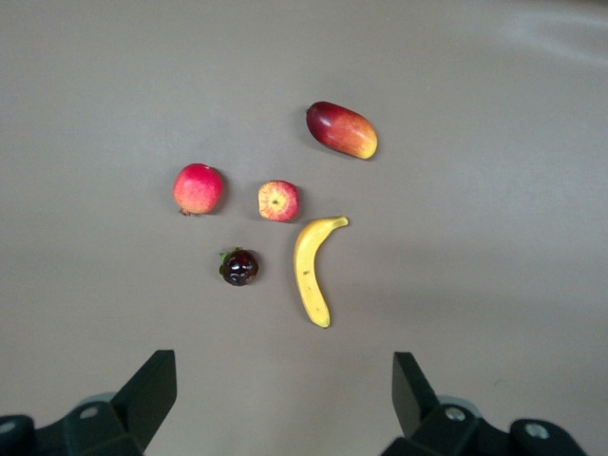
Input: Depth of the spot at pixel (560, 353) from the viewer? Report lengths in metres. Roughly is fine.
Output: 0.64 metres
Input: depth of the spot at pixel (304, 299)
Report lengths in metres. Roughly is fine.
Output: 0.61 metres
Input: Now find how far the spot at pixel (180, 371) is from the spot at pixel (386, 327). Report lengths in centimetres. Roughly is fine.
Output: 38 centimetres
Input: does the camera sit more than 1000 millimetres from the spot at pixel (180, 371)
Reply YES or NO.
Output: NO
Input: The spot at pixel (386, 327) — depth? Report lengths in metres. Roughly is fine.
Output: 0.65 metres
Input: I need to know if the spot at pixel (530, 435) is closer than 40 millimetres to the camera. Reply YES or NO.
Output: NO
